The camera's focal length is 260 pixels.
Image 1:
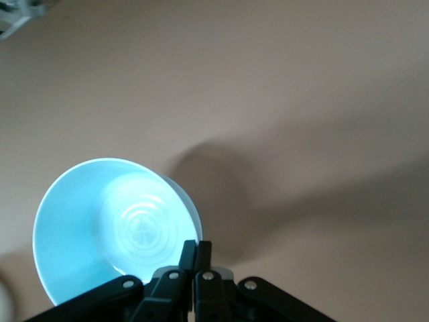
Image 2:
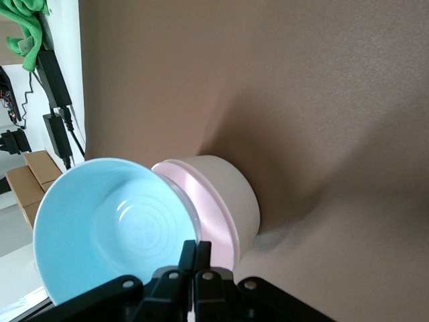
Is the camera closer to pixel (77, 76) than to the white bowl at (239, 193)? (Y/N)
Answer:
N
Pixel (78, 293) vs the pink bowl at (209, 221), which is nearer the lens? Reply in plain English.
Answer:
That's pixel (78, 293).
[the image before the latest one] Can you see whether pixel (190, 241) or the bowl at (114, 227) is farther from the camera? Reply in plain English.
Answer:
Probably the bowl at (114, 227).
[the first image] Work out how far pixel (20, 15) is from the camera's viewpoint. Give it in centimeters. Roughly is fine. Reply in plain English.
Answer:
Roughly 30 centimeters from the viewpoint.
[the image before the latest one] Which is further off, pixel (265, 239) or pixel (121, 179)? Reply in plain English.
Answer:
Pixel (265, 239) is deeper.
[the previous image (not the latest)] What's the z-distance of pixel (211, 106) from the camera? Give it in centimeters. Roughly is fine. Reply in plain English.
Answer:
25 centimeters, roughly.
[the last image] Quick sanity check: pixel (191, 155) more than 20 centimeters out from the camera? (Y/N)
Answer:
Y
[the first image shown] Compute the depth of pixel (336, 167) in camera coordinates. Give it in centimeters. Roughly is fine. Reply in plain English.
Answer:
The camera is 22 centimeters from pixel (336, 167).
